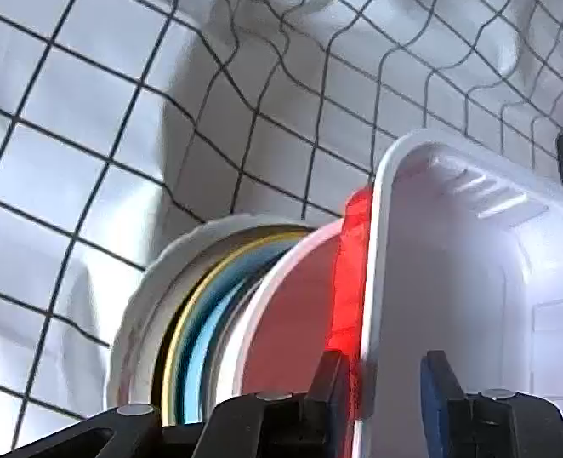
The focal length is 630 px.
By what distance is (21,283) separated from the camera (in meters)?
0.271

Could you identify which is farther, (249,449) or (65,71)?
(65,71)

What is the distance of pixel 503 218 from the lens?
0.757ft

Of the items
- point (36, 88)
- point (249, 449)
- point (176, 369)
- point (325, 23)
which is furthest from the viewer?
point (325, 23)

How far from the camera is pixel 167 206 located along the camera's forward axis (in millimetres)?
303

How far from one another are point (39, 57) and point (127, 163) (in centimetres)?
6.5

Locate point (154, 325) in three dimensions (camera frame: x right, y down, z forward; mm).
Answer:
(-52, 39, 251)

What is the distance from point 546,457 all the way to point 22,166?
253 mm

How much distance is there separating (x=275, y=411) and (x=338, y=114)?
34.1 cm

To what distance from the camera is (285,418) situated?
0.102 m

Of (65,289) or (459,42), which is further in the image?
(459,42)

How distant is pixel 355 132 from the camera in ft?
1.408

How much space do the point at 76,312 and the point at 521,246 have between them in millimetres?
196

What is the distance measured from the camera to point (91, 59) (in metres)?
0.282

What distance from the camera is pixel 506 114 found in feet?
1.783

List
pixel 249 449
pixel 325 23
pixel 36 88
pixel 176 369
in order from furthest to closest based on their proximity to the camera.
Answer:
pixel 325 23, pixel 36 88, pixel 176 369, pixel 249 449

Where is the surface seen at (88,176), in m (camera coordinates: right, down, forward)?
(-0.090, -0.023, 0.283)

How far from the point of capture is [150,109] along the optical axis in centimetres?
29.3

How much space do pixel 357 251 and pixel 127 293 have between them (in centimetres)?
15.7

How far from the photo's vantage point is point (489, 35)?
46.8cm

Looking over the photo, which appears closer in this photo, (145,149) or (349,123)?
(145,149)

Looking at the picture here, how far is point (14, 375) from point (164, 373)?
76 millimetres

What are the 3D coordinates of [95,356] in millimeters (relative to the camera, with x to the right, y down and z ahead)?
(-86, 58, 280)
